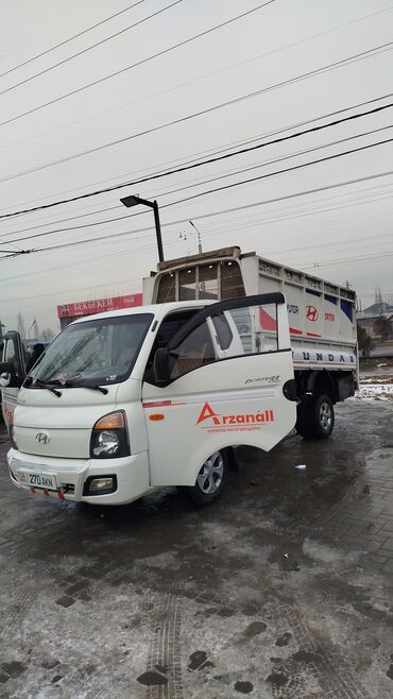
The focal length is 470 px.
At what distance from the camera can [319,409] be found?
25.1ft

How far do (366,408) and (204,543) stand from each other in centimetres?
753

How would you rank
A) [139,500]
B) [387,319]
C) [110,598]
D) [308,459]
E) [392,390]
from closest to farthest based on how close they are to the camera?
[110,598], [139,500], [308,459], [392,390], [387,319]

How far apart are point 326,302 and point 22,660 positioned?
7362 mm

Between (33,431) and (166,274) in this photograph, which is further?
(166,274)

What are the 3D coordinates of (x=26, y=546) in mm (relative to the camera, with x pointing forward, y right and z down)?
(4320, -1552, 1793)

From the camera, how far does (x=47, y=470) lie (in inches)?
164

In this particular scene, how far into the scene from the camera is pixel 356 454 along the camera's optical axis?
22.3ft

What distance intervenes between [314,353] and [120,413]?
14.4 feet

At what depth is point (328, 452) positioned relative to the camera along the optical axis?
23.1 ft

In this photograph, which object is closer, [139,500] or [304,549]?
[304,549]

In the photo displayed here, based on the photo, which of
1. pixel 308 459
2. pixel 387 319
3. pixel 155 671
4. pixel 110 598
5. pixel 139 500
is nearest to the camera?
pixel 155 671

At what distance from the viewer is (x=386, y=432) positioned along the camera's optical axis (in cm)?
805

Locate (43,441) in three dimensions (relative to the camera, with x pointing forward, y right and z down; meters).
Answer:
(4.31, -1.39, 0.83)

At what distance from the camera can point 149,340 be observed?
15.0 feet

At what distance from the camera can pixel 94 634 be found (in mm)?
2934

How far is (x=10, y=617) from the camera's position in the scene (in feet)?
10.5

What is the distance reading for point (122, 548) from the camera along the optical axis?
413 centimetres

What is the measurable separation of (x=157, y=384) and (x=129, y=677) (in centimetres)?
230

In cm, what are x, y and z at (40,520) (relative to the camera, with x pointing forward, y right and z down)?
(498, -163, 179)

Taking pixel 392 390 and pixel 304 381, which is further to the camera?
pixel 392 390

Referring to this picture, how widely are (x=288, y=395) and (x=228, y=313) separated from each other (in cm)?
105

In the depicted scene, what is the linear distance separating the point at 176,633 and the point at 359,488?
10.3 feet
